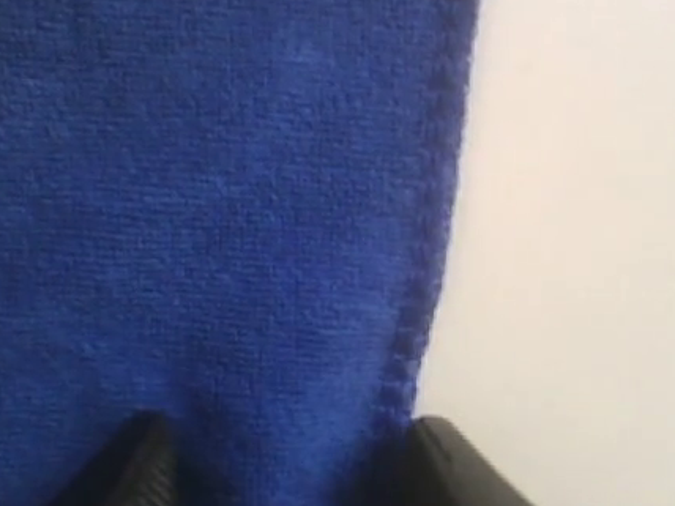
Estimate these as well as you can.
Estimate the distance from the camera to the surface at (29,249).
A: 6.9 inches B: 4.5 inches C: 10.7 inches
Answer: B
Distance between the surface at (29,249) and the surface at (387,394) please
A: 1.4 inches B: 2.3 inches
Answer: B
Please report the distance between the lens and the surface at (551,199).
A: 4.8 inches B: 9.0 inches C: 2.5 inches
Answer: A
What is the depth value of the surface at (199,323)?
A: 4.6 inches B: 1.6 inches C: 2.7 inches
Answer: A
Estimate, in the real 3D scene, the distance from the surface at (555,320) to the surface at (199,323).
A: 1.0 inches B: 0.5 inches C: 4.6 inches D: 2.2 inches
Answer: D
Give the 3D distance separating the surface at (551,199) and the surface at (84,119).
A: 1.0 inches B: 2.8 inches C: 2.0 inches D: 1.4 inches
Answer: B
